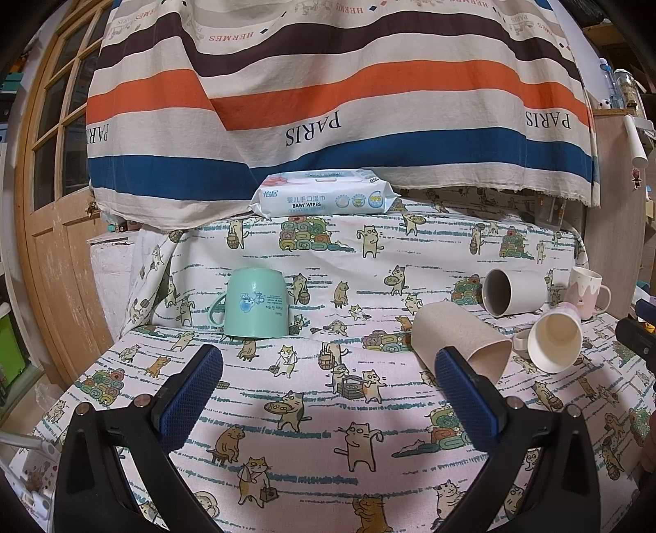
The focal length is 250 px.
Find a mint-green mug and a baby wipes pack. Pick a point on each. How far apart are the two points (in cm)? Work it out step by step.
Mint-green mug: pixel (254, 306), depth ~ 30.1 cm
Baby wipes pack: pixel (326, 197), depth ~ 34.5 cm
Gap in the image plane ~ 17.2 cm
Depth gap = 34.5 - 30.1 = 4.4 cm
Distance = sqrt(gap in the image plane**2 + depth gap**2) = sqrt(17.2**2 + 4.4**2) = 17.8 cm
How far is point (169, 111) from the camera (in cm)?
25.8
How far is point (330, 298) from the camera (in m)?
0.40
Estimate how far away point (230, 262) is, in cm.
36.3
